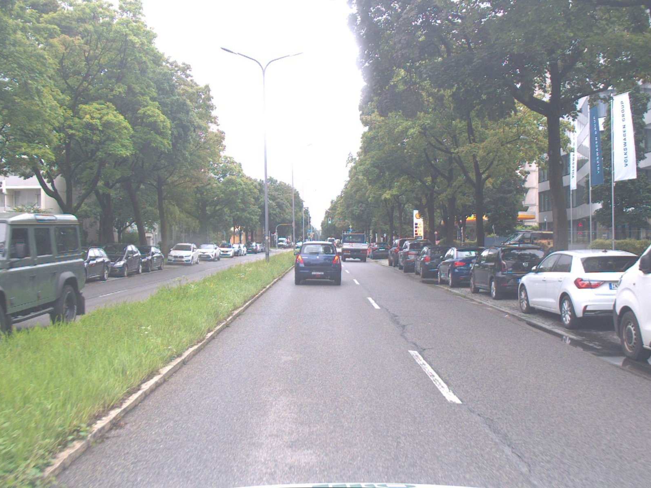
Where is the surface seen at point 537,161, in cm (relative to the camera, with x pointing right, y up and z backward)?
(1056, 392, -3261)

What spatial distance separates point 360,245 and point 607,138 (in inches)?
761

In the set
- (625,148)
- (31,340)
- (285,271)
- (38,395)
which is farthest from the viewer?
(625,148)

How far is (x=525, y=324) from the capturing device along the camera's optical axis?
12.9 meters

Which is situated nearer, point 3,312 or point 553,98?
point 3,312

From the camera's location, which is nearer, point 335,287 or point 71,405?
point 71,405

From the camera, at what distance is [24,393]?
4717mm

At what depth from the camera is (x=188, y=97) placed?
46.8 meters

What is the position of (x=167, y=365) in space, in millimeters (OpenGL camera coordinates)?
(-1798, -1323, -7491)

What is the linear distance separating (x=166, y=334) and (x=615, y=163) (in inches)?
1506

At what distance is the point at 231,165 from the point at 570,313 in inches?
2496

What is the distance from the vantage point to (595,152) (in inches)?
1713

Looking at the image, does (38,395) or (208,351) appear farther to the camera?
(208,351)

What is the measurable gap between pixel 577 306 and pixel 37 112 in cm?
1811

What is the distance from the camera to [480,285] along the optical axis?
65.5 ft

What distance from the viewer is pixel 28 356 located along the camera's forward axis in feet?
21.1

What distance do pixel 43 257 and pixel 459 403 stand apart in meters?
7.14

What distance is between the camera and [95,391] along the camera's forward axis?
535cm

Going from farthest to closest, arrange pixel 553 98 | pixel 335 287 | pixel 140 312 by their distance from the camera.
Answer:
1. pixel 335 287
2. pixel 553 98
3. pixel 140 312

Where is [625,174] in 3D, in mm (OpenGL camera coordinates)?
(18303, 4052, -39974)

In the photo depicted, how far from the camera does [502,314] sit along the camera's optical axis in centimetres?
1440

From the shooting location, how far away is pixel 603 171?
150ft

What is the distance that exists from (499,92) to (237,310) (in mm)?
10720
